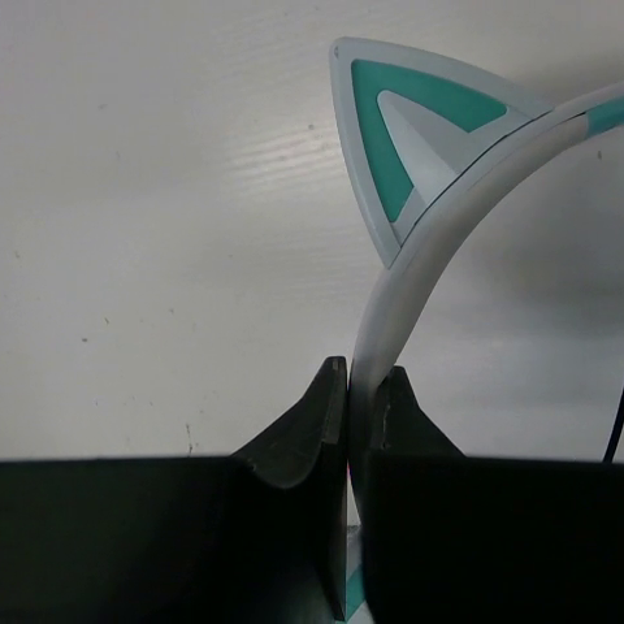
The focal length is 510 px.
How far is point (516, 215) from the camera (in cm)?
26.5
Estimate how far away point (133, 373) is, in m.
0.349
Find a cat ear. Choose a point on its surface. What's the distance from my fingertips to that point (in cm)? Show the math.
Where the fingertips would meet: pixel (367, 374), depth ≈ 14.9 cm
Cat ear: pixel (419, 113), depth ≈ 11.6 cm
Forward = object depth - fingertip depth = 11.6 - 14.9 = -3.3 cm
Right of the fingertips ≈ 1.3 cm
Down from the fingertips ≈ -6.3 cm
Straight-line distance = sqrt(forward^2 + right^2 + down^2) = sqrt((-3.3)^2 + 1.3^2 + (-6.3)^2) = 7.2 cm
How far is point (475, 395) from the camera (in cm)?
30.5
